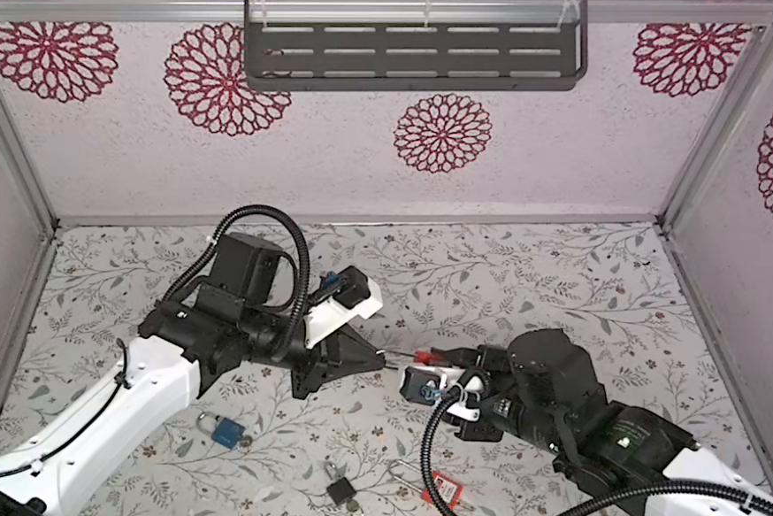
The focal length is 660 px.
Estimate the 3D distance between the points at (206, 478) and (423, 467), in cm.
41.1
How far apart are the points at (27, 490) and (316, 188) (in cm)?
87.1
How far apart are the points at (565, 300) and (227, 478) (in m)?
0.633
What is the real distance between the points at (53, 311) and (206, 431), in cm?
35.9
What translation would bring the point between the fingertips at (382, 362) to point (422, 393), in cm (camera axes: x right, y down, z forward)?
3.0, 1.7, -10.9
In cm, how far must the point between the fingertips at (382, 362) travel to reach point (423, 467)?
15.2
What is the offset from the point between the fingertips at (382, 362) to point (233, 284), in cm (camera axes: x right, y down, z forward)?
-15.2, -8.8, -11.4
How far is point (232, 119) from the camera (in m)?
1.116
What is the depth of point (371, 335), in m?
1.075
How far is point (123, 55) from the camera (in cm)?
101.9
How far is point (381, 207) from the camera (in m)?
1.269
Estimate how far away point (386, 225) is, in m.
1.249
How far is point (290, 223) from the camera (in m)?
0.621
